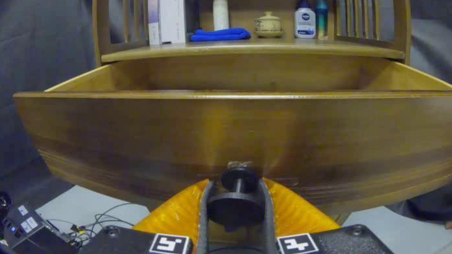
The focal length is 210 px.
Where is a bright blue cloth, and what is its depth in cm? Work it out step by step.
Position in the image: (220, 34)
Opposite edges: (191, 35), (250, 34)
Size in pixels = sqrt((250 - 191)**2 + (35 - 34)**2) = 59 px
Actual size ~ 14.4 cm
Distance = focal length * actual size / size in pixels = 210 * 14.4 / 59 = 51.3 cm
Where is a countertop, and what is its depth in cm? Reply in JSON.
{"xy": [252, 49], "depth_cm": 29.8}
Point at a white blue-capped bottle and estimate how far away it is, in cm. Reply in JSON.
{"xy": [305, 19], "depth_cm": 55.4}
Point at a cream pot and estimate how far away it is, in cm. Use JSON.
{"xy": [268, 24], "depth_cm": 53.3}
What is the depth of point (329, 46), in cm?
30.7
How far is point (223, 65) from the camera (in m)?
0.39
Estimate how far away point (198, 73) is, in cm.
40.2
